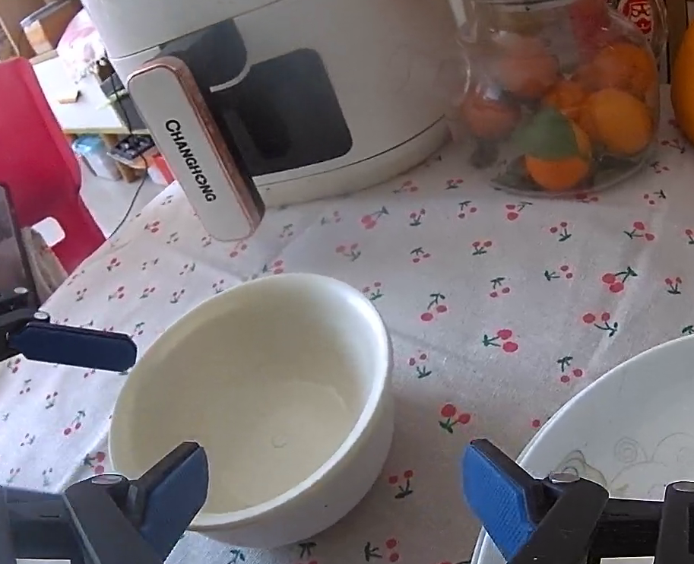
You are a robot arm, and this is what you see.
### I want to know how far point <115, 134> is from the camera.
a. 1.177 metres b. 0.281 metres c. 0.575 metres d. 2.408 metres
a

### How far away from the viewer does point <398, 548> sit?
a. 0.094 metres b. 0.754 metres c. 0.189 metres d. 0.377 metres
c

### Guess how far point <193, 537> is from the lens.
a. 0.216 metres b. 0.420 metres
a

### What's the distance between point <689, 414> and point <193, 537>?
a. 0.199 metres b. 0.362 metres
a

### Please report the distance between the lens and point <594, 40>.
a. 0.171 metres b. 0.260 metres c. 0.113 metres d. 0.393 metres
b

